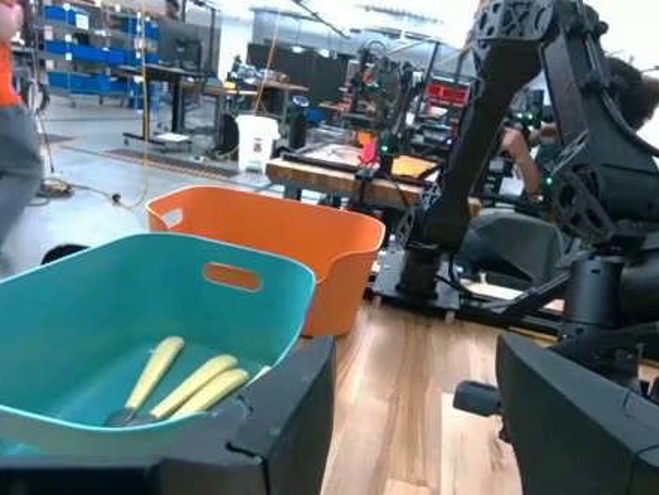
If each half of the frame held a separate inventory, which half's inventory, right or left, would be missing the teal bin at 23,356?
Right.
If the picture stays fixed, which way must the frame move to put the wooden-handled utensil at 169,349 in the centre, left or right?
Left.
